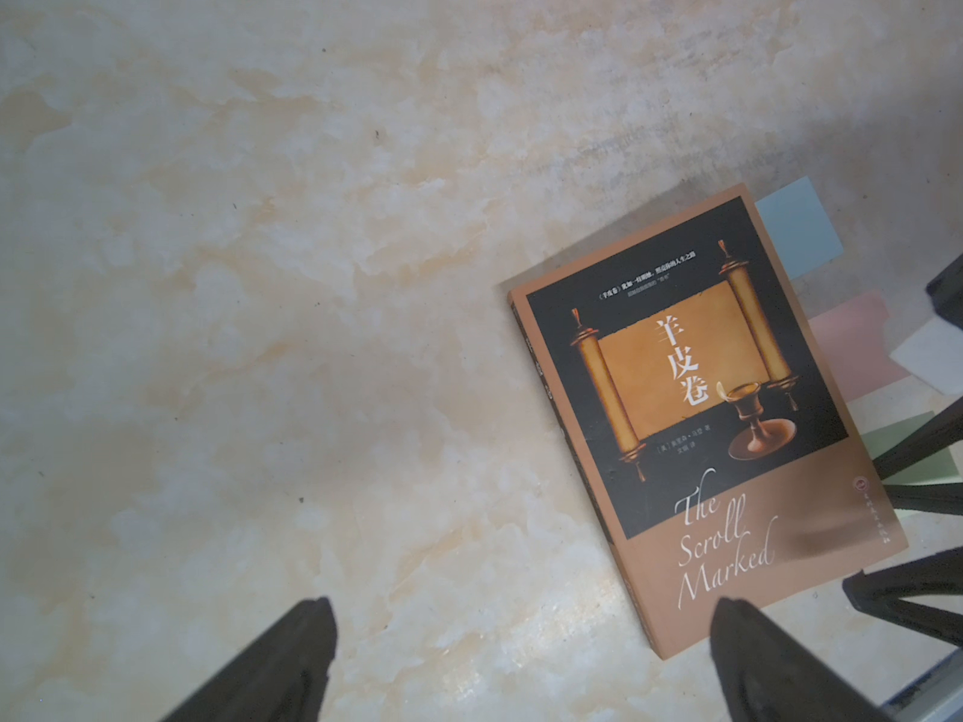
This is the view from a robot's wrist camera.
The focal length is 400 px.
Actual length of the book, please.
close to 19.4 centimetres

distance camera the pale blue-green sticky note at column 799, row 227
About 26.3 centimetres.

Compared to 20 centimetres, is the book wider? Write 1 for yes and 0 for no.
0

